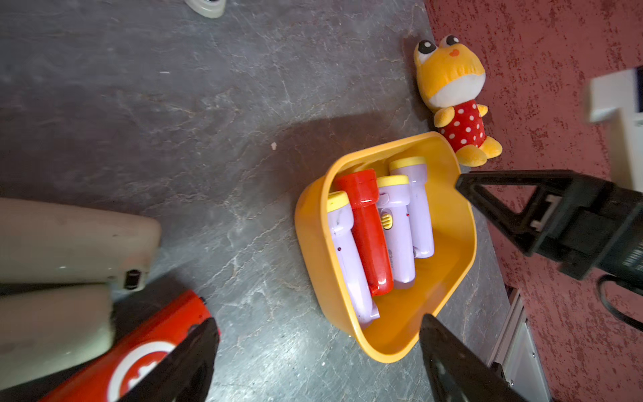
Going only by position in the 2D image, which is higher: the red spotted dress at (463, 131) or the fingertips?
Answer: the red spotted dress at (463, 131)
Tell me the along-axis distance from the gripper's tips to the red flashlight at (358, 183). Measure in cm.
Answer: 14.3 cm
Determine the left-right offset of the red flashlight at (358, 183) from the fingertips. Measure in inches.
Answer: 1.5 in to the right
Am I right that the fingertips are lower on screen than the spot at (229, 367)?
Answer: no
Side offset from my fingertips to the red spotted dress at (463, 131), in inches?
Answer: 9.2 in to the right
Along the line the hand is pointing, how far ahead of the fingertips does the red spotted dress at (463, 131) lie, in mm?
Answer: 311 mm
